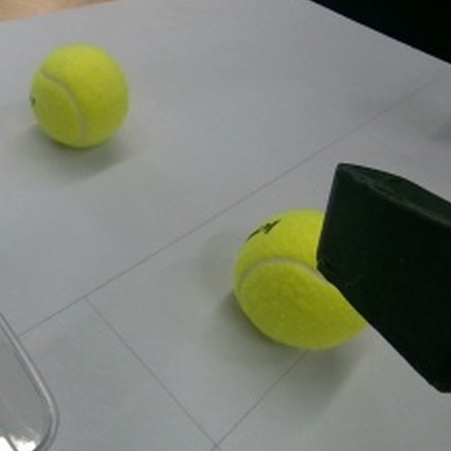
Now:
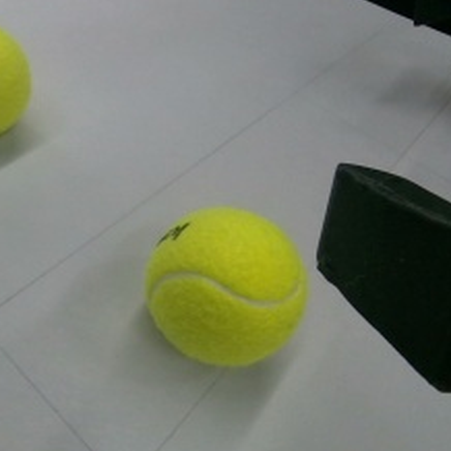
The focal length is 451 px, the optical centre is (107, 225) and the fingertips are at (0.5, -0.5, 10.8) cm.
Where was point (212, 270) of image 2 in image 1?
[303, 257]
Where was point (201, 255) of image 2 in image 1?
[293, 244]
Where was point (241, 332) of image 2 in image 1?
[327, 311]
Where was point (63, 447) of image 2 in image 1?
[160, 405]
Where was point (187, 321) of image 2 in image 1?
[278, 301]
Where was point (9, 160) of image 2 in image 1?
[103, 167]
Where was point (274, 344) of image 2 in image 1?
[354, 327]
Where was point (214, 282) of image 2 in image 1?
[304, 267]
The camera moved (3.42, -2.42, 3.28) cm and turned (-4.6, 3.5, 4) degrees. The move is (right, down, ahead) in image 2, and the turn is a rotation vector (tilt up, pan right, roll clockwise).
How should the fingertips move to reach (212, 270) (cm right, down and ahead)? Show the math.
Match in image 1: (303, 257)
Lens distortion: small
Without the rotation = (303, 257) rotated by (4.6, -3.5, -4) degrees = (271, 208)
Parallax in y = 208 - 270 = -62 px
Pixels from centre = 208 - 225 = -17 px
Depth = (focal length * move down - pixels from centre * move ahead) / parallax = (451 * (-2.42) - (-17) * 3.28) / (-62) = (-1091.42 - (-55.76)) / (-62) = -1035.66 / (-62) = 16.7 cm
Right of the camera = (x - centre x) * depth / focal length = (212 - 107) * 16.7 / 451 = 3.9 cm
Down from the camera = (y - centre y) * depth / focal length = (270 - 225) * 16.7 / 451 = 1.7 cm
Offset = (right, down, depth) - fingertips = (3.9, 1.7, 16.7) - (0.5, -0.5, 10.8) = (3.4, 2.2, 5.9) cm
Between the fingers? no
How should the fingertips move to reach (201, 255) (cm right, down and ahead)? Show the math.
Match in image 1: (293, 244)
Lens distortion: small
Without the rotation = (293, 244) rotated by (4.6, -3.5, -4) degrees = (261, 196)
Parallax in x = 261 - 201 = 60 px
Pixels from centre = 261 - 107 = 154 px
Depth = (focal length * move right - pixels from centre * move ahead) / parallax = (451 * 3.42 - 154 * 3.28) / 60 = (1542.42 - 505.12) / 60 = 1037.3 / 60 = 17.3 cm
Right of the camera = (x - centre x) * depth / focal length = (201 - 107) * 17.3 / 451 = 3.6 cm
Down from the camera = (y - centre y) * depth / focal length = (255 - 225) * 17.3 / 451 = 1.2 cm
Offset = (right, down, depth) - fingertips = (3.6, 1.2, 17.3) - (0.5, -0.5, 10.8) = (3.1, 1.7, 6.5) cm
Between the fingers? no
